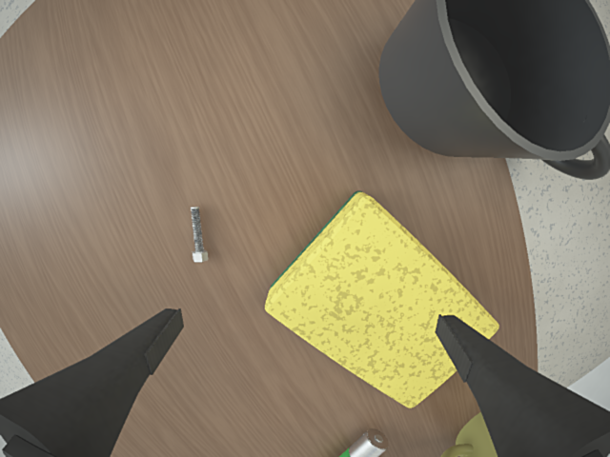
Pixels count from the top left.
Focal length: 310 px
> How far apart are the fingertips and the mug located at (514,71)?
17.1 centimetres
> Calculate the gripper-frame translation, excluding approach, that aligns the gripper with the bolt located at (197,236).
left by 6.1 centimetres, up by 1.4 centimetres
> Please state the horizontal and vertical adjustment that aligns the gripper's axis with pixel (383,432).
right by 5.7 centimetres, down by 14.2 centimetres
> For the next grasp on pixel (399,412), shift left or shift right?
right
> Using the camera on my hand, how far up or down is pixel (84,185) from where I point?
up by 4.4 centimetres
> Report fingertip-to-sponge located at (375,301) range.
5.2 centimetres
